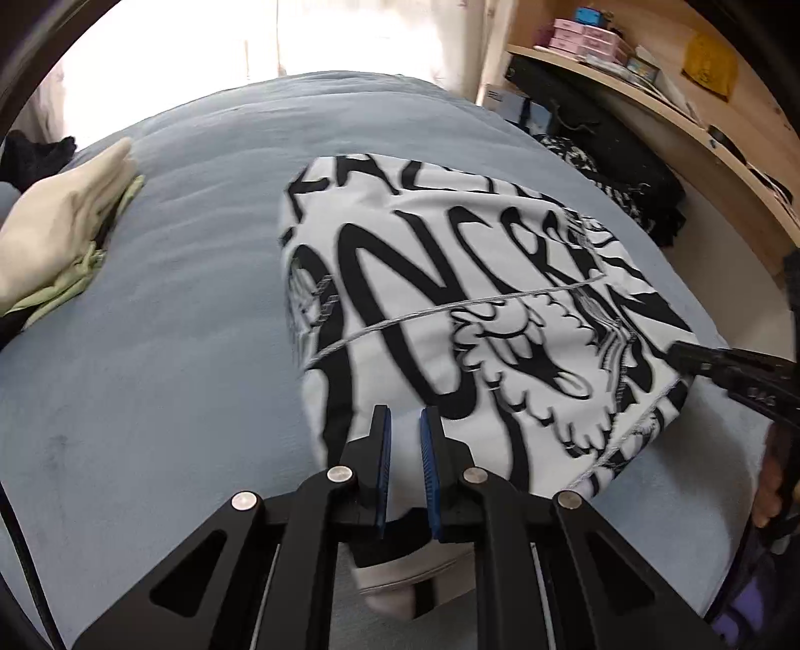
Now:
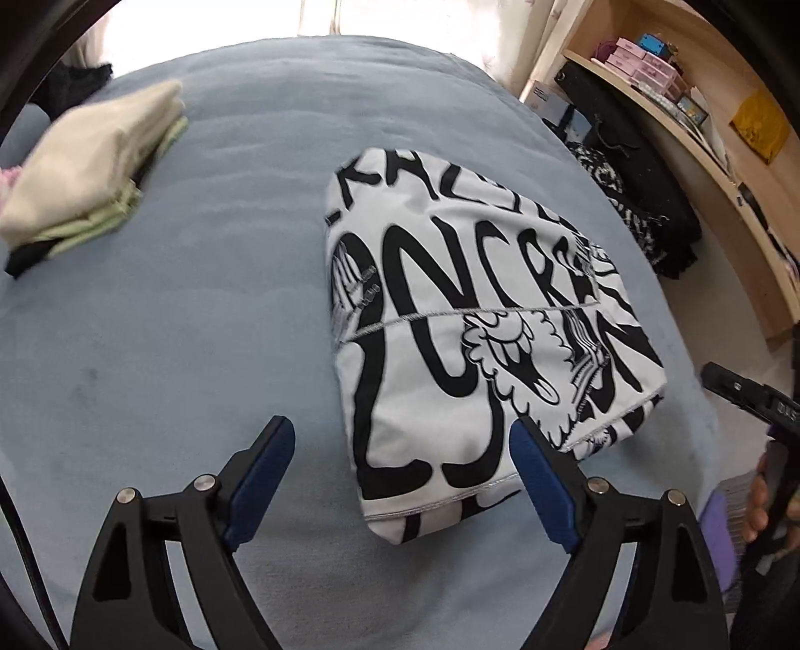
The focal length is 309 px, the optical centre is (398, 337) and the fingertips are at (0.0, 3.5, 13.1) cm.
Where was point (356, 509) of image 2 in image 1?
[349, 579]
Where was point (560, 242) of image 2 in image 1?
[548, 218]
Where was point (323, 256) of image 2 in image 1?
[280, 281]
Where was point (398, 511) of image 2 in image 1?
[402, 579]
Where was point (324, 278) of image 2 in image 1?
[282, 305]
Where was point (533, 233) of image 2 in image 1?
[516, 212]
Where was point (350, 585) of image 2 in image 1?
out of view
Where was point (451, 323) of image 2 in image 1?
[435, 324]
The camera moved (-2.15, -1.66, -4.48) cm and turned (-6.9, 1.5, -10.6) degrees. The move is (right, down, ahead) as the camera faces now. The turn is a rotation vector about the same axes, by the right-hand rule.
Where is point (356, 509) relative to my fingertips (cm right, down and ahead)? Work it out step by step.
In image 1: (349, 579)
Lens distortion: too large to triangulate
Estimated depth ≈ 19.7 cm
Right of the camera ≈ -3.1 cm
Down from the camera ≈ 12.4 cm
Offset = (right, down, depth) - fingertips = (-3.1, 12.4, 19.7) - (0.0, 3.5, 13.1) = (-3.1, 8.9, 6.6) cm
Between the fingers? no
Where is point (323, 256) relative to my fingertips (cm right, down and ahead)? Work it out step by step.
In image 1: (280, 281)
Lens distortion: small
With the camera's turn undone = (280, 281) rotated by (6.9, -1.5, 10.6) degrees = (283, 218)
Shift in x = 283 - 323 = -40 px
Pixels from centre = 283 - 398 = -115 px
Depth = (focal length · move right - pixels from centre · move ahead) / shift = (309 · (-2.15) - (-115) · (-4.48)) / (-40) = (-664.35 - 515.2) / (-40) = -1179.55 / (-40) = 29.5 cm
Right of the camera ≈ -7.5 cm
Down from the camera ≈ -8.2 cm
Offset = (right, down, depth) - fingertips = (-7.5, -8.2, 29.5) - (0.0, 3.5, 13.1) = (-7.5, -11.7, 16.4) cm
Between the fingers? no
